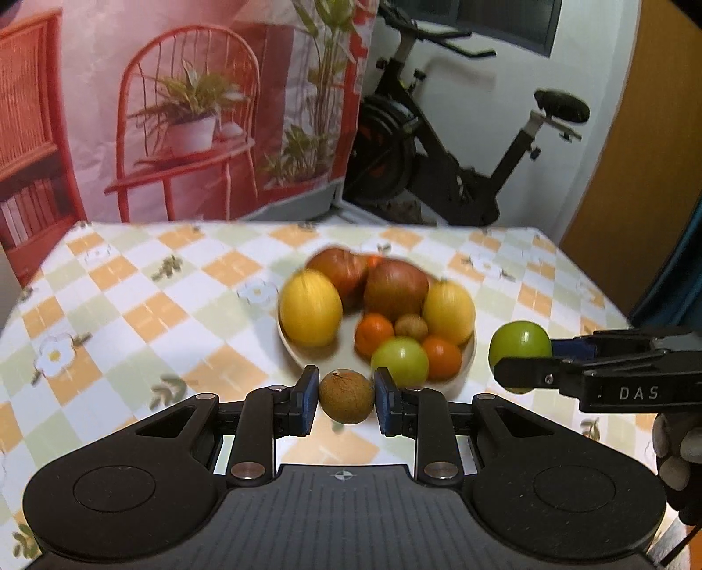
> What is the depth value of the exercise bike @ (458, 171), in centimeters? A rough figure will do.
Approx. 102 cm.
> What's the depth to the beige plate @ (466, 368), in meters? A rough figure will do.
Approx. 0.28 m.
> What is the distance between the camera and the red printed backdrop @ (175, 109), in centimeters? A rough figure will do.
Approx. 61 cm.
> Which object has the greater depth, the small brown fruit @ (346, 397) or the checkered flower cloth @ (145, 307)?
The checkered flower cloth.
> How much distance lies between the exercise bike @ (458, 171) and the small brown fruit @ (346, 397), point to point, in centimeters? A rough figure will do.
Approx. 108 cm.
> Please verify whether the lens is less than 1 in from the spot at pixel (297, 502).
No.
